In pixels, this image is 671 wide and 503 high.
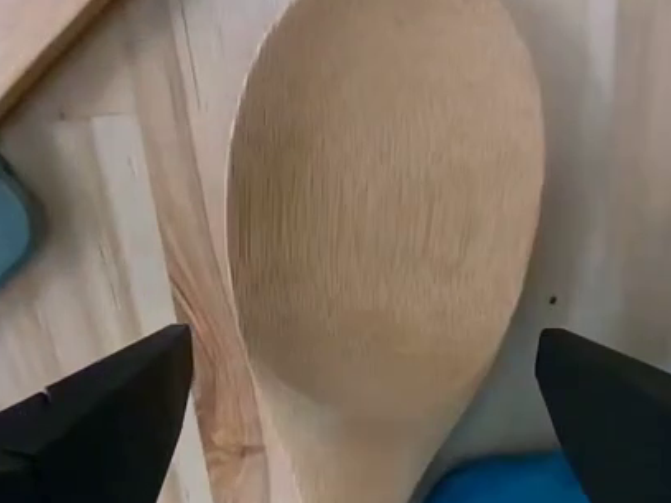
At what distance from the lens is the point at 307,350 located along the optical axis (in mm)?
113

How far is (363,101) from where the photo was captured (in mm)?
101

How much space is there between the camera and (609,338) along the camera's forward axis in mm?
121

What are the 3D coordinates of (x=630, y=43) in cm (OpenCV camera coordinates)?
(5.5, -3.9, 10.2)

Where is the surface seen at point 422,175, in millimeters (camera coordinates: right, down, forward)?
(17, -15, 104)

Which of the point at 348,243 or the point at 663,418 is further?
the point at 348,243

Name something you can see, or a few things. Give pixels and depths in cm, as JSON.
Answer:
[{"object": "pale wooden spoon", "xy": [383, 215], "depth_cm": 10.6}]

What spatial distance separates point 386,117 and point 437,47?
1.5 centimetres

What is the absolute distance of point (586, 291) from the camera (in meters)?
0.117

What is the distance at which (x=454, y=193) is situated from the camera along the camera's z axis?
0.343ft

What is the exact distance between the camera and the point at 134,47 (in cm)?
9.9

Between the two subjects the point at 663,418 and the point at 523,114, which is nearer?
the point at 663,418

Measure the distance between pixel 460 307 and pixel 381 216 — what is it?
0.025 m

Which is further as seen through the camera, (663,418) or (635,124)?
(635,124)

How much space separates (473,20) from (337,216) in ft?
0.140

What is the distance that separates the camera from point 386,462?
123mm

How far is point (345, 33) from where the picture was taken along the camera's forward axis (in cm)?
9.7

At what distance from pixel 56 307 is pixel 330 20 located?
0.270 ft
